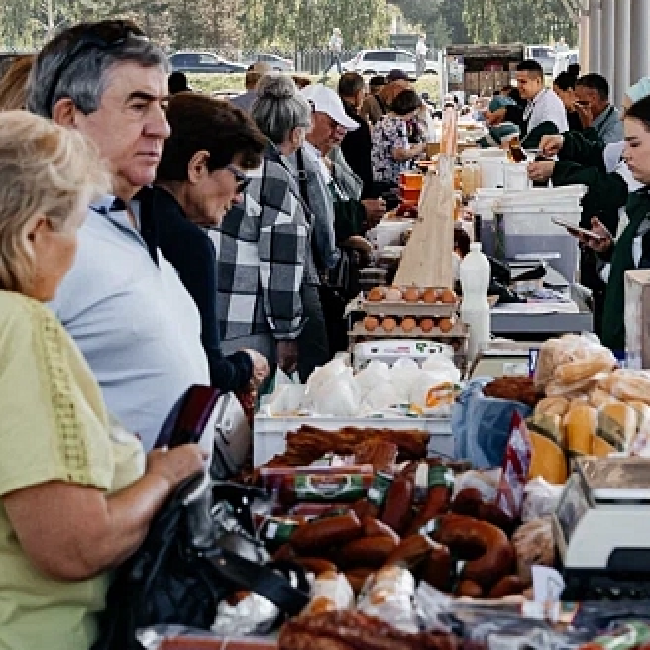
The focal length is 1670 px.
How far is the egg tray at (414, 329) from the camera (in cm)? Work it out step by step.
Opposite edges: (350, 328), (463, 329)
Real size ≈ 36.0 cm
Size in pixels = sqrt((463 - 350)^2 + (329 - 328)^2) = 113 px
Depth = focal length * real size / size in pixels = 1670 * 36.0 / 113 = 532.0 cm
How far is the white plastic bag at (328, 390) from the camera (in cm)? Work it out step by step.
Opposite edges: (339, 357), (339, 417)
Real size ≈ 14.5 cm
Size in pixels = 417 - 357 = 60 px
Depth = focal length * real size / size in pixels = 1670 * 14.5 / 60 = 403.6 cm
